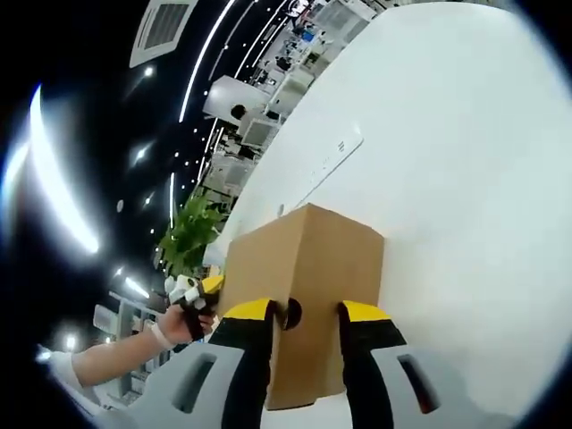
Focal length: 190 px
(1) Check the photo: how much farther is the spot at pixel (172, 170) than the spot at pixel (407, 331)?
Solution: 158.9 inches
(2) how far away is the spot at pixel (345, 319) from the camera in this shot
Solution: 3.6 inches
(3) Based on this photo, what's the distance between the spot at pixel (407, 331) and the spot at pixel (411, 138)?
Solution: 7.7 inches
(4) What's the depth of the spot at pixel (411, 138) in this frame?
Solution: 6.8 inches
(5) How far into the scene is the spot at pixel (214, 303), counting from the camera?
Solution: 13.7 inches
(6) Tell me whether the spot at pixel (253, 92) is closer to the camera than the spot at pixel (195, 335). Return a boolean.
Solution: false
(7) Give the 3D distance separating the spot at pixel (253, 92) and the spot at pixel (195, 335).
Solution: 224.0 inches
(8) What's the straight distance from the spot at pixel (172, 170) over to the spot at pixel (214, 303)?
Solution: 203.5 inches
